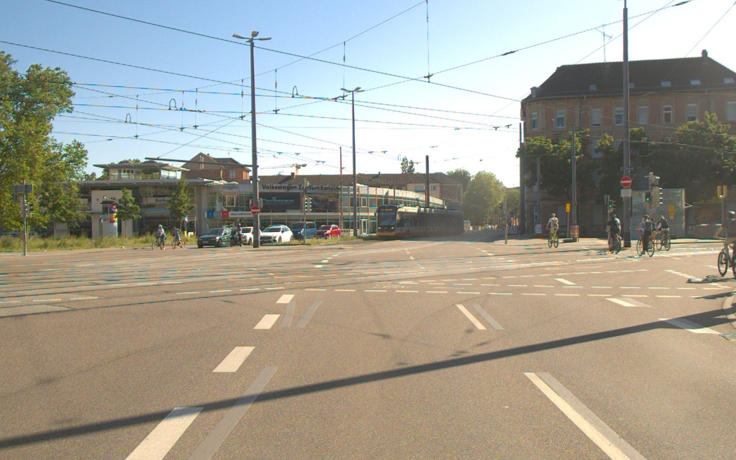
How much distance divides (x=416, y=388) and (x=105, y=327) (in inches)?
229

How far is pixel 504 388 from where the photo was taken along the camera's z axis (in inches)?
271

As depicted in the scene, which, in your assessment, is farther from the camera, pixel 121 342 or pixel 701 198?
pixel 701 198

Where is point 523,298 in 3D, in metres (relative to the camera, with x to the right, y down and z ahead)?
(3.29, 1.38, 14.78)

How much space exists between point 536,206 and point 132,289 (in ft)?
184

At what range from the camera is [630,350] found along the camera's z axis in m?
8.99

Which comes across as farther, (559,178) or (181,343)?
(559,178)

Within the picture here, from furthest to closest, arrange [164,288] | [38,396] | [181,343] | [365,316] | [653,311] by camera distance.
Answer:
[164,288]
[653,311]
[365,316]
[181,343]
[38,396]

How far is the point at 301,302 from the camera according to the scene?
45.0 feet

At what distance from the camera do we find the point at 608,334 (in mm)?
10299

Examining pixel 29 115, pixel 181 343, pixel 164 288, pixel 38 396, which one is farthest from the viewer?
pixel 29 115

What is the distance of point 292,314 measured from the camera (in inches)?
476

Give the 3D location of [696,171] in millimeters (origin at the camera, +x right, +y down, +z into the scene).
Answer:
(32899, -5576, 69421)

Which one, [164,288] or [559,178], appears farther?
[559,178]

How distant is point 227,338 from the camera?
9802 mm

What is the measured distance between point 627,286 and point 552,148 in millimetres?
57282

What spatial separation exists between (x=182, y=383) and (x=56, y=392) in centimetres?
116

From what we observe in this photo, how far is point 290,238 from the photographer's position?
58.5 metres

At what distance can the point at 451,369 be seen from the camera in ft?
25.2

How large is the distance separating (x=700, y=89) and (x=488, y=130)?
5794 centimetres

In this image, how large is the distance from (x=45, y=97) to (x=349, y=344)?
2763 inches

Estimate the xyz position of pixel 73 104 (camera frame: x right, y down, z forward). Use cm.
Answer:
(-3148, -1274, 7446)

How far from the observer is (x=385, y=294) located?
49.9 feet
